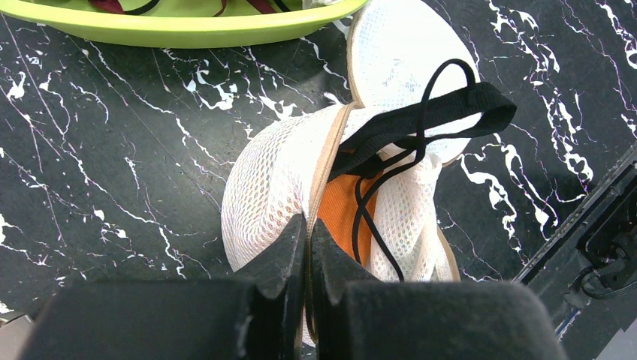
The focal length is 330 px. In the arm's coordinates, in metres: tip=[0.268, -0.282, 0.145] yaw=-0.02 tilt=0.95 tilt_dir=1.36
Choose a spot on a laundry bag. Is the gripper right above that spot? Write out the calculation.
Laundry bag: at (303, 160)
Spot straight below the gripper: (272, 213)
Gap right in the picture: about -0.003 m
Gap up in the picture: about 0.029 m
Picture right, in the arm's axes = (cos(yaw), sin(yaw)) = (cos(-0.02), sin(-0.02)) = (1.000, -0.020)
Picture up, in the arm's axes = (-sin(yaw), cos(yaw)) = (0.020, 1.000)
Move = gap right * picture right + gap up * picture up = -0.003 * (1.000, -0.020) + 0.029 * (0.020, 1.000) = (-0.002, 0.029) m
New position = tip + move = (0.268, -0.282) + (-0.002, 0.029) = (0.266, -0.253) m
Distance to move = sqrt((-0.002)^2 + 0.029^2) = 0.029 m
Lined up (within 0.02 m)? 0.029 >= 0.02, so no
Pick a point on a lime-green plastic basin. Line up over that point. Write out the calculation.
Lime-green plastic basin: at (178, 25)
Spot straight below the gripper: (272, 213)
Gap right in the picture: about -0.066 m
Gap up in the picture: about 0.114 m
Picture right, in the arm's axes = (cos(yaw), sin(yaw)) = (cos(-0.02), sin(-0.02)) = (1.000, -0.020)
Picture up, in the arm's axes = (-sin(yaw), cos(yaw)) = (0.020, 1.000)
Move = gap right * picture right + gap up * picture up = -0.066 * (1.000, -0.020) + 0.114 * (0.020, 1.000) = (-0.064, 0.115) m
New position = tip + move = (0.268, -0.282) + (-0.064, 0.115) = (0.204, -0.167) m
Distance to move = sqrt((-0.064)^2 + 0.115^2) = 0.132 m
Already lined up (within 0.02 m)? 0.132 >= 0.02, so no
